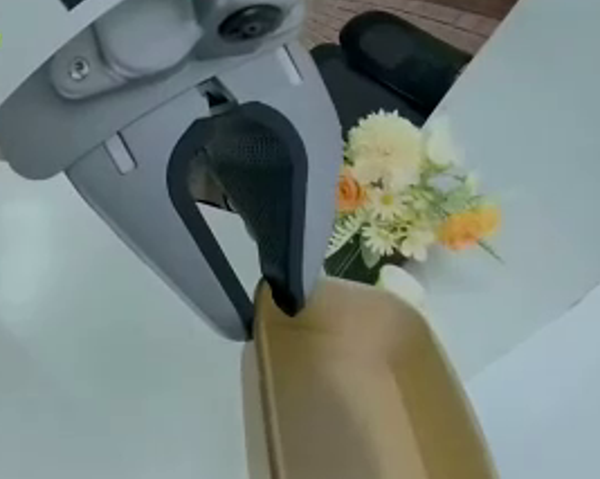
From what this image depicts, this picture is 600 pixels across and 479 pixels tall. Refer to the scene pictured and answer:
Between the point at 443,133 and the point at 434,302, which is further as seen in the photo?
the point at 434,302

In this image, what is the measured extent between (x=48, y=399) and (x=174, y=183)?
0.216 metres

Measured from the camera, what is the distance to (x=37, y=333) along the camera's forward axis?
23.3 cm

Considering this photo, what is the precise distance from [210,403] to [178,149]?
0.237m

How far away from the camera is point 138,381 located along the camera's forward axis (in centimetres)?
25.0

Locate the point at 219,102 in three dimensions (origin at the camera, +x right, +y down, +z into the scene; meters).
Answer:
(-0.028, -0.049, 0.122)

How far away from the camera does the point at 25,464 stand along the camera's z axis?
6.31 inches

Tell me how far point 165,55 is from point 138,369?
0.829 ft

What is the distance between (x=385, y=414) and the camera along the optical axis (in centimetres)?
17.6

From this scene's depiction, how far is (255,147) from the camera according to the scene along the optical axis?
14.9cm

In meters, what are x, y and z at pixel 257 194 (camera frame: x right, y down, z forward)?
(-0.020, -0.021, 0.162)

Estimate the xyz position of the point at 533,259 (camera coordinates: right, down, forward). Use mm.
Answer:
(247, 8, 327)

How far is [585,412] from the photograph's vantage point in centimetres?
33.2

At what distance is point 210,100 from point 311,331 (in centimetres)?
13.9

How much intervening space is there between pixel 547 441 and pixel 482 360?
0.202 m

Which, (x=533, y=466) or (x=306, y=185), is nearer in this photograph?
(x=306, y=185)

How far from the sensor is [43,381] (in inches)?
8.19

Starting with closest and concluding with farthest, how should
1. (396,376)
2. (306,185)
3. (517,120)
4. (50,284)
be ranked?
1. (306,185)
2. (396,376)
3. (50,284)
4. (517,120)

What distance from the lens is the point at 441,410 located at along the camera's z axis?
166 millimetres

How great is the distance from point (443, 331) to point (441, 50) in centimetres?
64.5

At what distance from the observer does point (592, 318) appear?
28.7cm

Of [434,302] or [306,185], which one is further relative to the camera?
[434,302]

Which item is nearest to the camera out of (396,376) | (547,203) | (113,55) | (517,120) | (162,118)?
(113,55)
